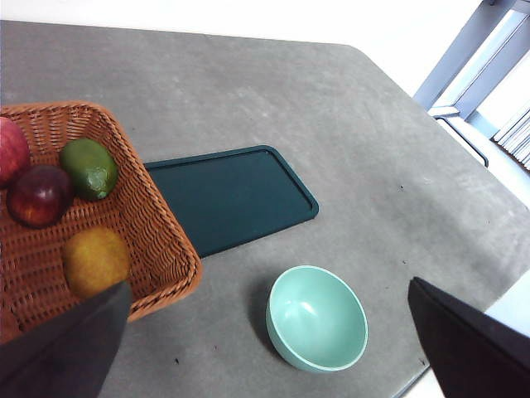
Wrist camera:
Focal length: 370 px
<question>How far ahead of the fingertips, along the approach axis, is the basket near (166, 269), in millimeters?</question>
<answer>252 millimeters</answer>
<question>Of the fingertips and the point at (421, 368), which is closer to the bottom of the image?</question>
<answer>the point at (421, 368)</answer>
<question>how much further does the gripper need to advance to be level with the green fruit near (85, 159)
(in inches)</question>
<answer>12.2 inches</answer>
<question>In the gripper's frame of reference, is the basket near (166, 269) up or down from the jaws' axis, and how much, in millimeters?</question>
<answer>down 143 millimeters</answer>
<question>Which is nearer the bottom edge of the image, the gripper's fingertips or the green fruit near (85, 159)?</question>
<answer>the gripper's fingertips</answer>
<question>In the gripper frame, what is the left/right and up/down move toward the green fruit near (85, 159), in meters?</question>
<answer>left 0.210 meters, down 0.036 meters</answer>
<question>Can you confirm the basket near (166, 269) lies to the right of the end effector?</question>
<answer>no</answer>
